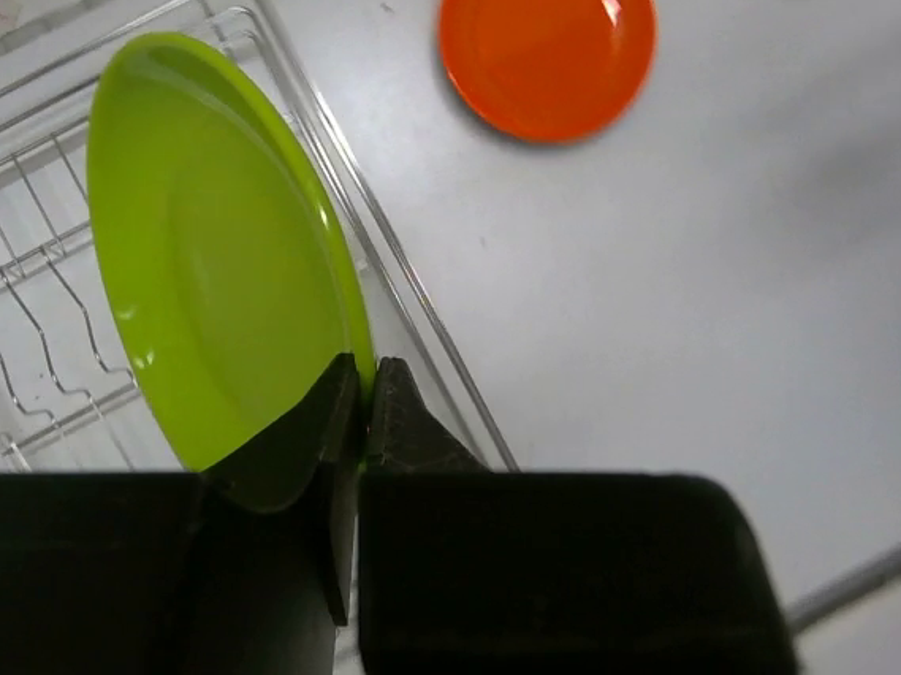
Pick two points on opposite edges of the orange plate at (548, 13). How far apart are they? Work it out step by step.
Physical size ≈ 15.0 cm
Edge pixels: (440, 30), (654, 30)
Size in the image = 654 - 440 = 214 px
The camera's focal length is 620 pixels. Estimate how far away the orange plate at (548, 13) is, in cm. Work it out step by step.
Distance from the camera = focal length × physical size / size in the image = 620 × 15.0 / 214 = 43.5 cm
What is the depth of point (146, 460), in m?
0.43
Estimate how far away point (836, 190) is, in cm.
45.2
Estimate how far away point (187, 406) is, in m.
0.23
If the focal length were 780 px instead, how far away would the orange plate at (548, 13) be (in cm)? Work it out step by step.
Distance from the camera = focal length × physical size / size in the image = 780 × 15.0 / 214 = 54.7 cm
